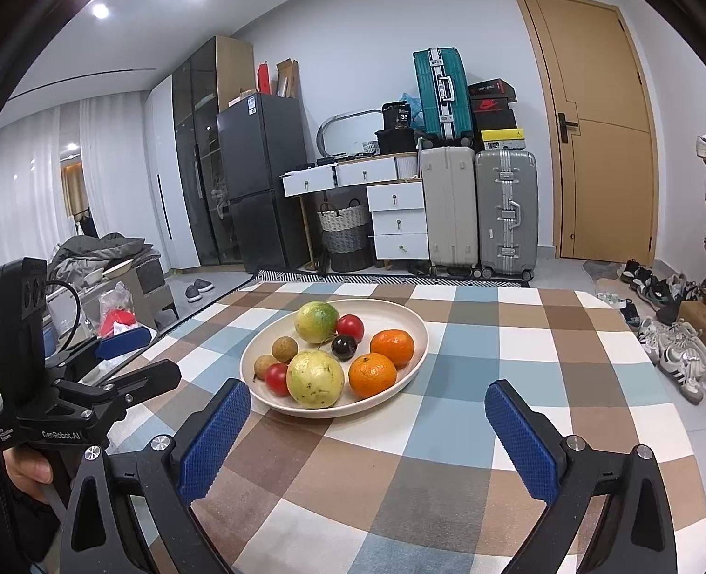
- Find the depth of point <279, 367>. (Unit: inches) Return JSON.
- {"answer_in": 10.9}
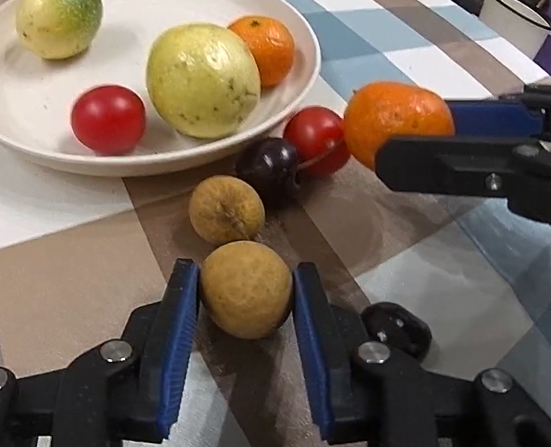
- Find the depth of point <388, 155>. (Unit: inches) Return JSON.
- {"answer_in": 6.0}
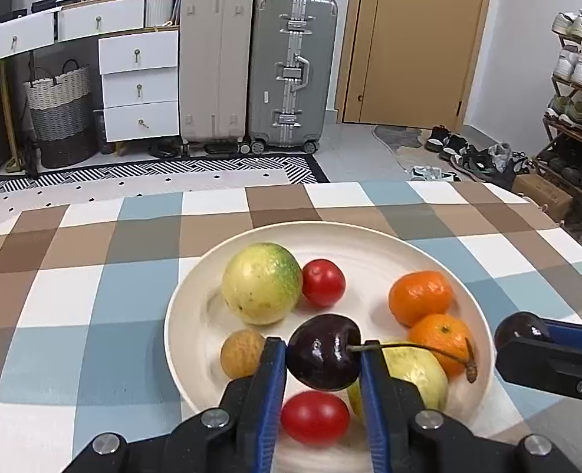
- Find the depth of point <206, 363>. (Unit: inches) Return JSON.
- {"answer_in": 9.5}
